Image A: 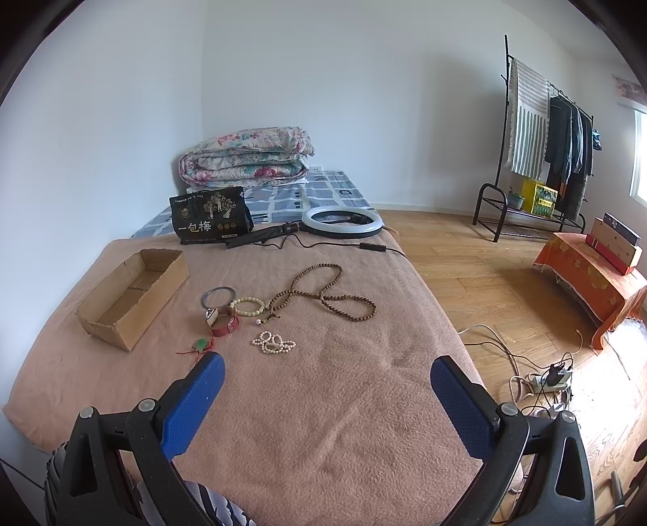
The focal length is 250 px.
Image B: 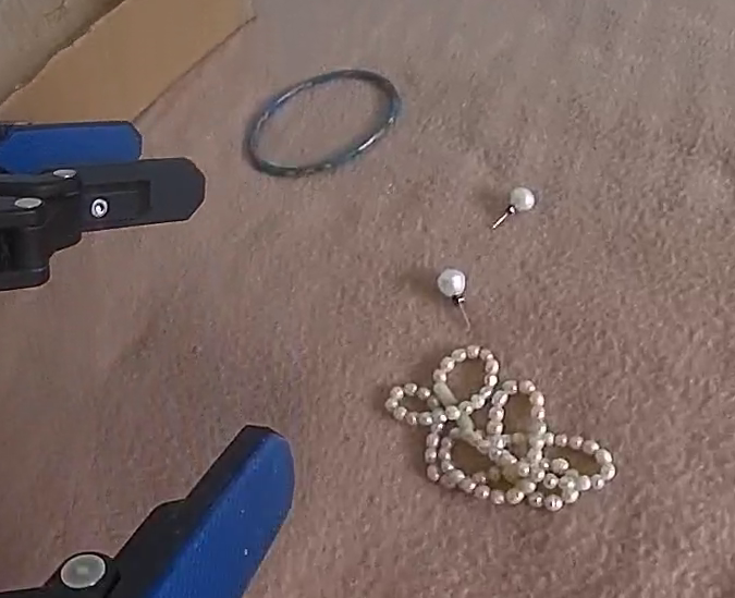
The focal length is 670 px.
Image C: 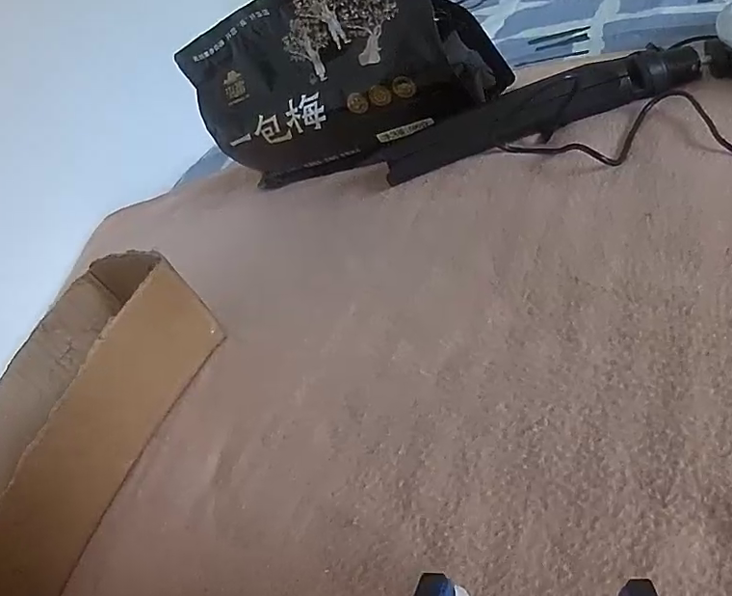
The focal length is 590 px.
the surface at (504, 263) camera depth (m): 0.26
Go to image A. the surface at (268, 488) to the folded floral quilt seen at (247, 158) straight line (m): 1.34
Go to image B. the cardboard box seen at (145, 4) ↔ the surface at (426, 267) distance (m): 0.21
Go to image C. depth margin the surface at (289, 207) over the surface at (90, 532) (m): 0.17
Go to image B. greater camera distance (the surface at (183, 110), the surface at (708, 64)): surface at (183, 110)
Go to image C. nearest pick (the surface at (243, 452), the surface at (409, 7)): surface at (243, 452)
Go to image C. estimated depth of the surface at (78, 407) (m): 0.28
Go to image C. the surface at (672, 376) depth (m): 0.17
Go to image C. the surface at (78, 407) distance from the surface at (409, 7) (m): 0.29
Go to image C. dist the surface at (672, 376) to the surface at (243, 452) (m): 0.18
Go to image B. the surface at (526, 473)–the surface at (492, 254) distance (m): 0.08
